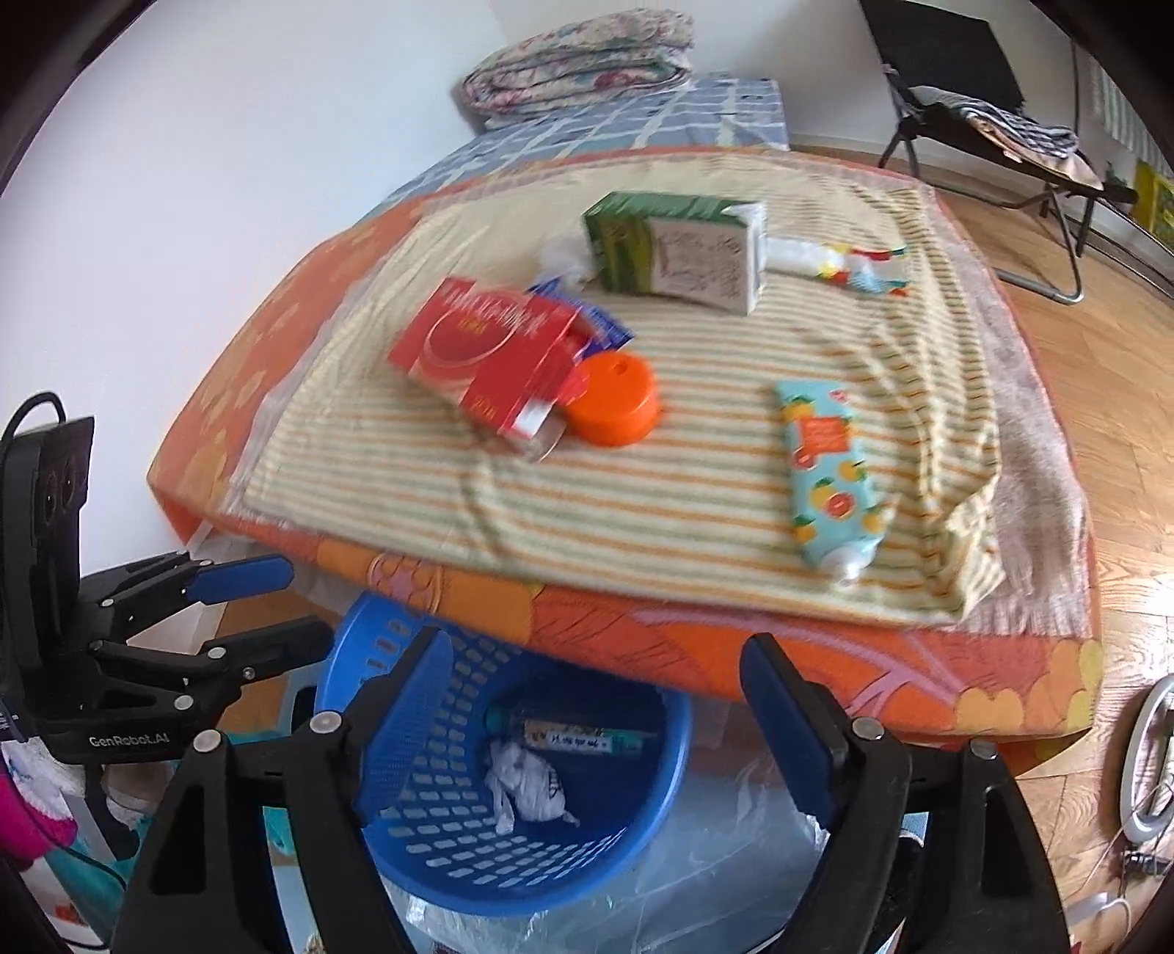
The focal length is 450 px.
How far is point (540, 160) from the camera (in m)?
0.649
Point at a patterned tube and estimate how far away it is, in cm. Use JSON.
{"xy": [829, 470], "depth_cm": 18.2}
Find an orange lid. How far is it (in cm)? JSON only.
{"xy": [613, 400], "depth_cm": 21.0}
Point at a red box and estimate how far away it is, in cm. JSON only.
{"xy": [483, 352], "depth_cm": 23.5}
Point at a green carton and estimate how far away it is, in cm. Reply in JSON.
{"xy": [676, 249], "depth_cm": 23.5}
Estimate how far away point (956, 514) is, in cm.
15.7
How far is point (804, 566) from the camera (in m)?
0.174
